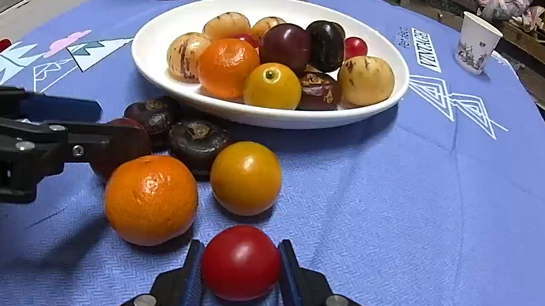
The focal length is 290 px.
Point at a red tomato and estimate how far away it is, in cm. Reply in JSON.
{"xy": [241, 263], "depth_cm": 10.0}
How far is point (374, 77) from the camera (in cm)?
17.8
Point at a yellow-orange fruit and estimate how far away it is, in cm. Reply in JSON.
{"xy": [246, 179], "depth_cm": 13.5}
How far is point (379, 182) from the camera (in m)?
0.17
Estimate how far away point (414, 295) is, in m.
0.12
